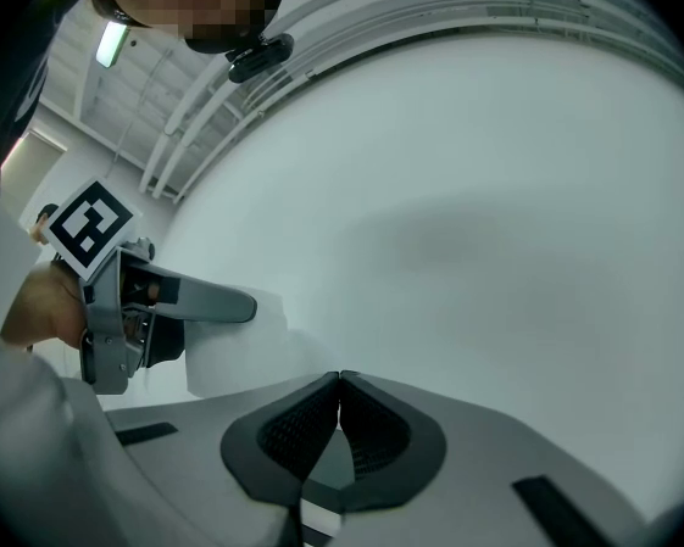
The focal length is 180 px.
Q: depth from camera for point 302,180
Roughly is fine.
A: 38 cm
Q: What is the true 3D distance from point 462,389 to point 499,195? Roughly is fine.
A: 22 cm
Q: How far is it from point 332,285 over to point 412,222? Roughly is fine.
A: 13 cm
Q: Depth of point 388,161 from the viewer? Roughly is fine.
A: 28 cm
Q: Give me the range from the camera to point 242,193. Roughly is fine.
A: 54 cm
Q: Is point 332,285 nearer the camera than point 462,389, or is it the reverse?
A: Point 462,389
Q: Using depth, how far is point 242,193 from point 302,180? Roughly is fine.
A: 30 cm
